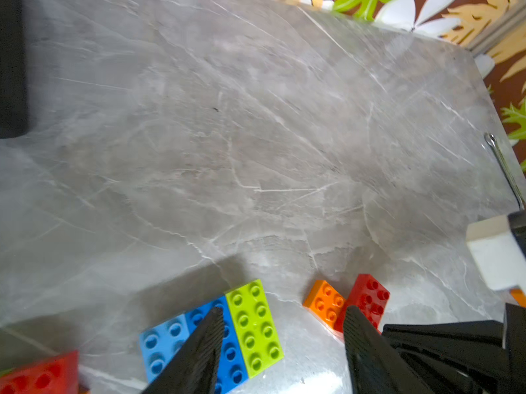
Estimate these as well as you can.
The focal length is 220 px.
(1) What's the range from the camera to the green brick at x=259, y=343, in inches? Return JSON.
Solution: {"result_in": 7.2}
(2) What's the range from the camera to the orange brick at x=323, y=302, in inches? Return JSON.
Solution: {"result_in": 9.0}
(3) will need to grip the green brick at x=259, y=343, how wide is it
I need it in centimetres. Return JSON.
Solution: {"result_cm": 3.2}
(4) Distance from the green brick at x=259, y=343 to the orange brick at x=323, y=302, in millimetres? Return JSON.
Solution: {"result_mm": 77}
